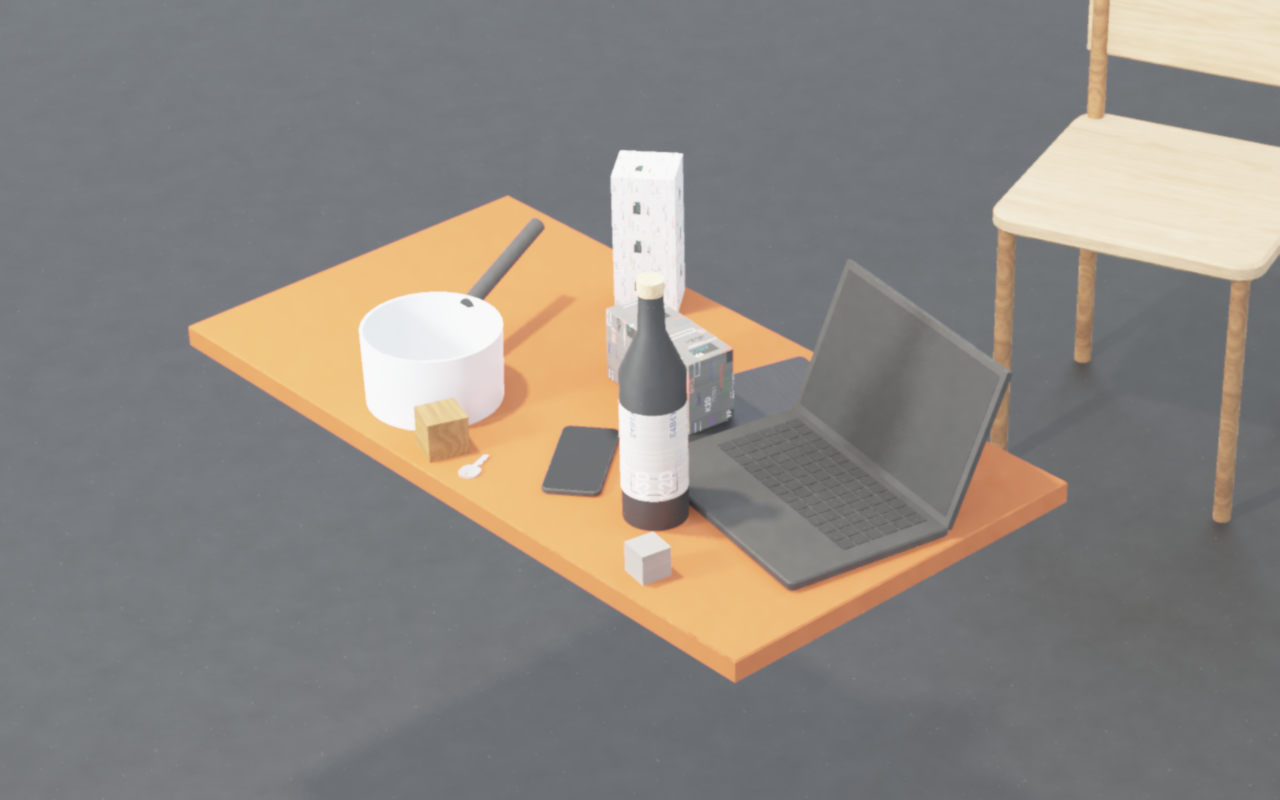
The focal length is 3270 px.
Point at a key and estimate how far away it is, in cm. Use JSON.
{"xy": [472, 469], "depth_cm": 377.9}
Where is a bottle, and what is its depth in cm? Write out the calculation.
Location: (653, 419)
Edge pixels: (619, 402), (686, 401)
Size in the image = sqrt((686 - 619)^2 + (402 - 401)^2) = 67 px
Physical size ≈ 7.4 cm
Distance = focal length * physical size / size in the image = 3270 * 7.4 / 67 = 361.2 cm
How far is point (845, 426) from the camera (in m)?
3.785
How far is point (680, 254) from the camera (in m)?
4.087
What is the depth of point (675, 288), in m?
4.066
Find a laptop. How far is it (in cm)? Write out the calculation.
Location: (855, 443)
Edge pixels: (755, 561), (953, 331)
Size in the image = sqrt((953 - 755)^2 + (561 - 331)^2) = 303 px
Physical size ≈ 34.5 cm
Distance = focal length * physical size / size in the image = 3270 * 34.5 / 303 = 372.3 cm
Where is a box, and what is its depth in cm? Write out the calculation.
Location: (648, 223)
Edge pixels: (613, 232), (683, 230)
Size in the image = sqrt((683 - 613)^2 + (232 - 230)^2) = 70 px
Physical size ≈ 8.7 cm
Distance = focal length * physical size / size in the image = 3270 * 8.7 / 70 = 406.4 cm
